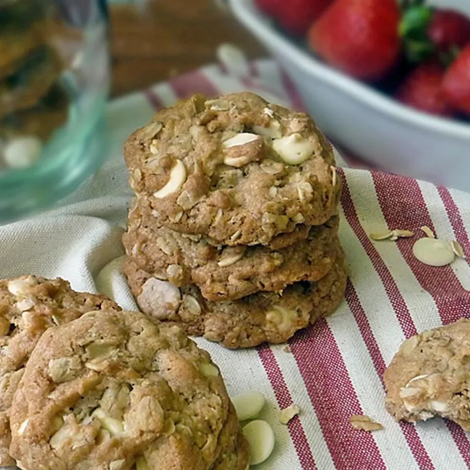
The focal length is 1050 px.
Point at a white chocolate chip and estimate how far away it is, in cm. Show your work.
Position in the image: (159, 298)
Endpoints: (140, 293), (179, 303)
Size in the image = √((179 − 140)² + (303 − 293)²) = 40 px
Real size ≈ 1.3 cm
Depth = focal length × real size / size in the image = 1050 × 1.3 / 40 = 34.1 cm
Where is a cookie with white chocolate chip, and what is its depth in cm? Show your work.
Position in the image: (240, 312)
Endpoints: (140, 308), (336, 306)
Size in the image = √((336 − 140)² + (308 − 306)²) = 196 px
Real size ≈ 6.2 cm
Depth = focal length × real size / size in the image = 1050 × 6.2 / 196 = 33.2 cm
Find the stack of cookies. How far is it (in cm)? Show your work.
Position in the image: (234, 220)
Endpoints: (203, 96), (260, 341)
Size in the image = √((260 − 203)² + (341 − 96)²) = 252 px
Real size ≈ 7.8 cm
Depth = focal length × real size / size in the image = 1050 × 7.8 / 252 = 32.5 cm
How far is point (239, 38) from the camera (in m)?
0.211
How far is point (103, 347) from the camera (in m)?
0.290
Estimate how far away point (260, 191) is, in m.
0.315
